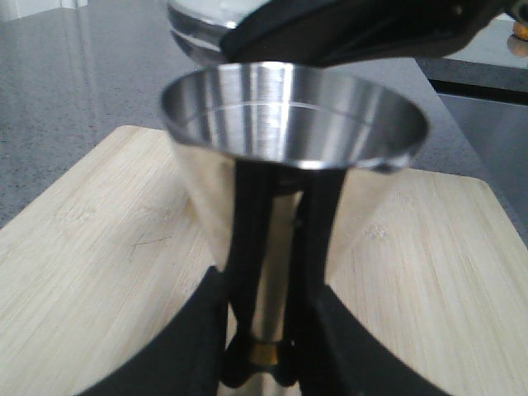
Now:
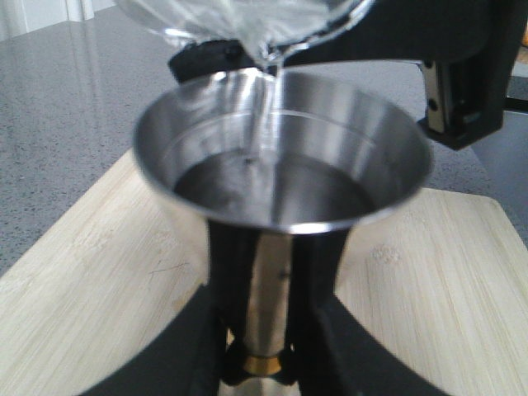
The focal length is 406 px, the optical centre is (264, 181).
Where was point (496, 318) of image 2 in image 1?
[480, 292]
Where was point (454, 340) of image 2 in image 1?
[438, 312]
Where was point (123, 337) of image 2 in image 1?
[102, 305]
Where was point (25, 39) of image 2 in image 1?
[16, 24]
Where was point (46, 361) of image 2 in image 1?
[22, 327]
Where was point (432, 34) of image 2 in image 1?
moved
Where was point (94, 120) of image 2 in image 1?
[83, 101]
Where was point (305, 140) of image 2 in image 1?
moved
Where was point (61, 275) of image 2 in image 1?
[41, 246]
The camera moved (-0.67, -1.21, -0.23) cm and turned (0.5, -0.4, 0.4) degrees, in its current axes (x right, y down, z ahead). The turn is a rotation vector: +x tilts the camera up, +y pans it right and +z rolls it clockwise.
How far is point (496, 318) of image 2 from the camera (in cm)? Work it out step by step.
Same point in image 1: (480, 292)
Lens distortion: small
Corrected for the turn = (480, 292) rotated by (-0.5, 0.4, -0.4) degrees = (485, 295)
Shift in y = 295 − 318 = -23 px
Pixels from centre = 295 − 181 = 114 px
Depth = (focal length × move down − pixels from centre × move ahead) ÷ shift = (406 × (-1.21) − 114 × (-0.23)) ÷ (-23) = (-491.26 − (-26.22)) ÷ (-23) = -465.04 ÷ (-23) = 20.2 cm
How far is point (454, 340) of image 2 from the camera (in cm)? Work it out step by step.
Same point in image 1: (438, 312)
Lens distortion: small
Corrected for the turn = (438, 312) rotated by (-0.5, 0.4, -0.4) degrees = (443, 315)
Shift in y = 315 − 340 = -25 px
Pixels from centre = 315 − 181 = 134 px
Depth = (focal length × move down − pixels from centre × move ahead) ÷ shift = (406 × (-1.21) − 134 × (-0.23)) ÷ (-25) = (-491.26 − (-30.82)) ÷ (-25) = -460.44 ÷ (-25) = 18.4 cm
